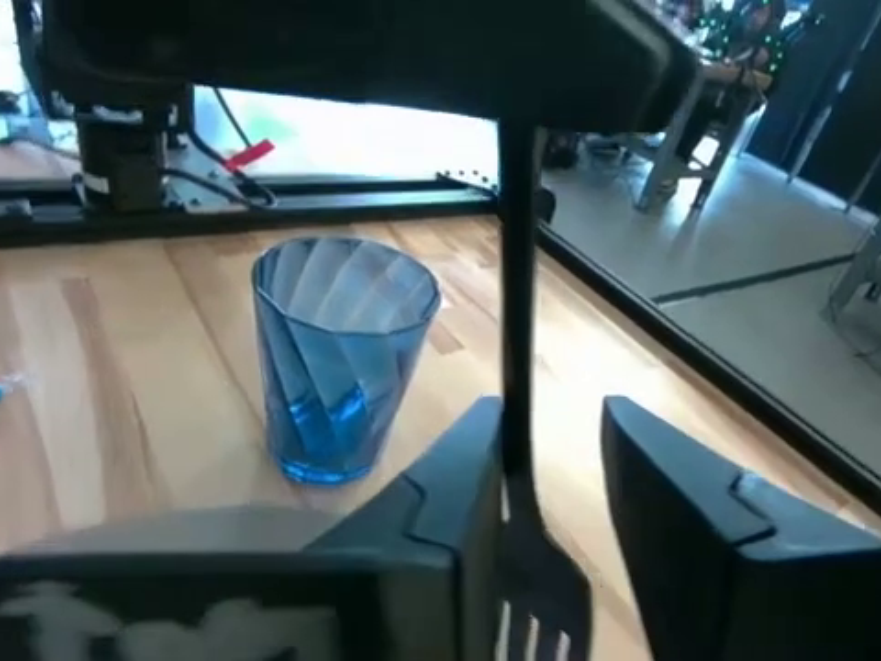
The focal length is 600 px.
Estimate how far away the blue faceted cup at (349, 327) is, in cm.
32.8
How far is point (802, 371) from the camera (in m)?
2.401
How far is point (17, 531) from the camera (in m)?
0.261
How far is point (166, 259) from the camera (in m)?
0.449
